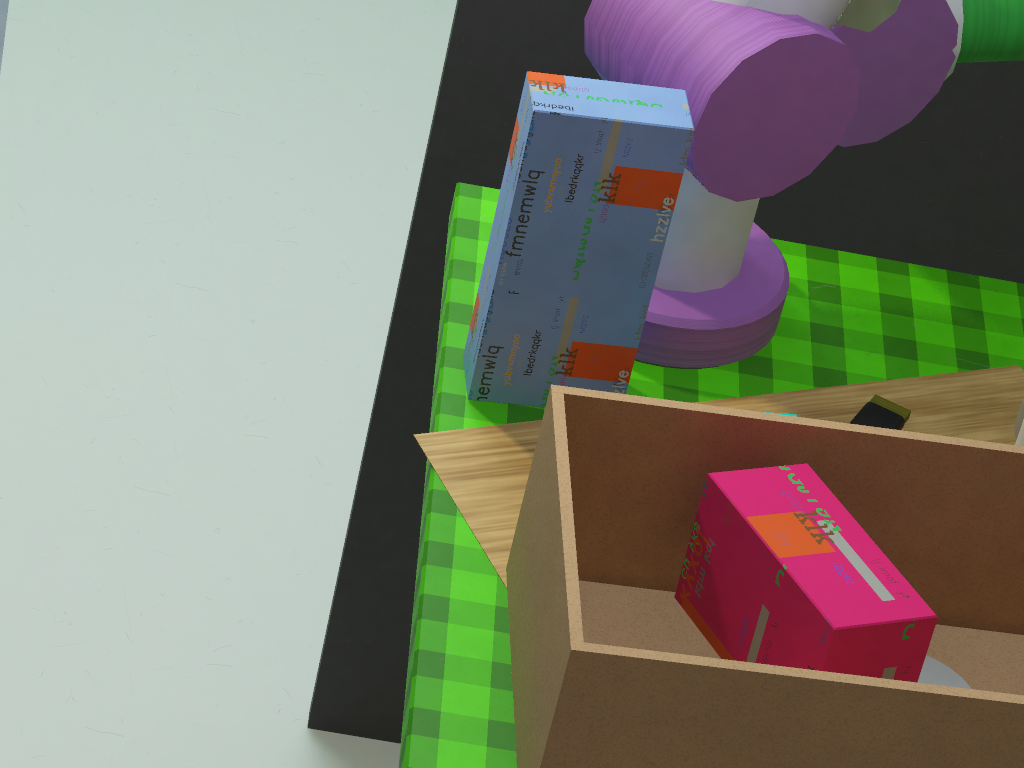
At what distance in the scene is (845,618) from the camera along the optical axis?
5.398ft

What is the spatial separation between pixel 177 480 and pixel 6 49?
2.109 ft

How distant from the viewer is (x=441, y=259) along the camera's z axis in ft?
7.82

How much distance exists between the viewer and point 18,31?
3.34 metres

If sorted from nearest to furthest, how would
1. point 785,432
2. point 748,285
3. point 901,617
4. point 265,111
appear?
point 901,617
point 785,432
point 748,285
point 265,111

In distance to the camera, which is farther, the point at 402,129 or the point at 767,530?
the point at 402,129

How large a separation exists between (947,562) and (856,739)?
215 mm

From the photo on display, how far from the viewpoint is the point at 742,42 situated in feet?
6.17

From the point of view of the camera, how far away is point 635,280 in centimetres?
189.1

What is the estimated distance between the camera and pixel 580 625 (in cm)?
160.6

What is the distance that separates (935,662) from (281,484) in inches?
46.15

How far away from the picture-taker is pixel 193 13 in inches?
134.88

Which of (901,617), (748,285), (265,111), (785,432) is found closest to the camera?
(901,617)

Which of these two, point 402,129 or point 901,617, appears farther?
point 402,129

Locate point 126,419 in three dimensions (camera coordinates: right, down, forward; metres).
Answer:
(-0.316, 0.029, 2.895)

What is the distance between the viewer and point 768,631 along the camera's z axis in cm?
169.0

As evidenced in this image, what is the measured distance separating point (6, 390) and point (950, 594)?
1.25 meters

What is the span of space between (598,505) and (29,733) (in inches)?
35.48

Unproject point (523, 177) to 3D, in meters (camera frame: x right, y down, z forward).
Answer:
(0.006, -0.108, 1.845)

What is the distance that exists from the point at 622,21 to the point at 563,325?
173 mm

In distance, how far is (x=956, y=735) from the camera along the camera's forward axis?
5.350 ft

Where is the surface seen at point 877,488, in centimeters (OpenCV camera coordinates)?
(18.6, 5.3, 179.0)

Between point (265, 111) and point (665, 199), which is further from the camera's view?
point (265, 111)
